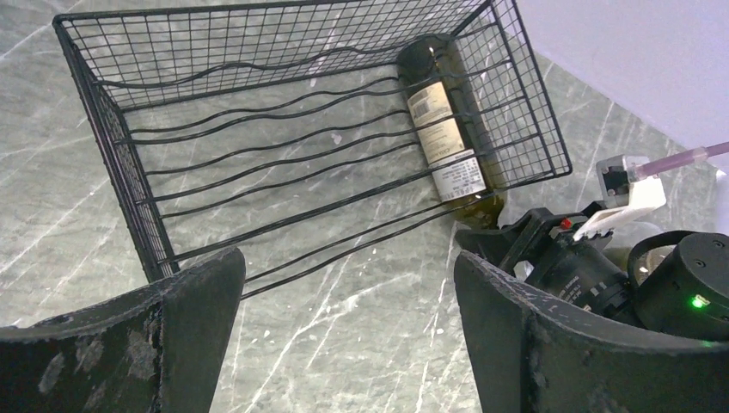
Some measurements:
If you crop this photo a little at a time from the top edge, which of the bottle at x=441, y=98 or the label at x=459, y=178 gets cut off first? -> the bottle
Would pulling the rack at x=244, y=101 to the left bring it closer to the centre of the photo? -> no
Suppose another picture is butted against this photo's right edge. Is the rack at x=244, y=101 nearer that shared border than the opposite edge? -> no
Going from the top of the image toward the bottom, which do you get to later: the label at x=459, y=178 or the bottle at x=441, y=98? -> the label
